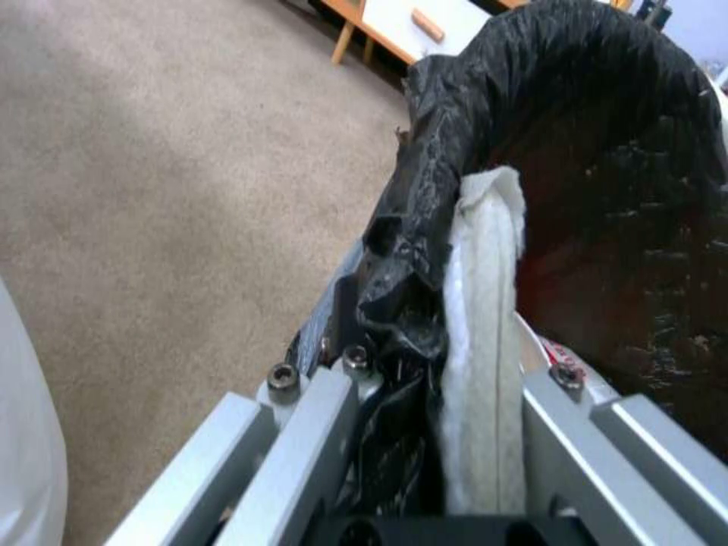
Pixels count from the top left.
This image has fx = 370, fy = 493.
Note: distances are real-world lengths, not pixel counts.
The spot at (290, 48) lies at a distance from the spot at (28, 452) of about 48.7 in.
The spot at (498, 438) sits 3.2 in from the camera.
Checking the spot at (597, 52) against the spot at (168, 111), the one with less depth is the spot at (597, 52).
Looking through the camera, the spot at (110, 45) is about 35.5 in away.
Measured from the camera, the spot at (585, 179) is 7.0 in away.
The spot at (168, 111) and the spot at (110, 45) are 9.5 in apart.
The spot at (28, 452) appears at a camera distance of 10.7 in.
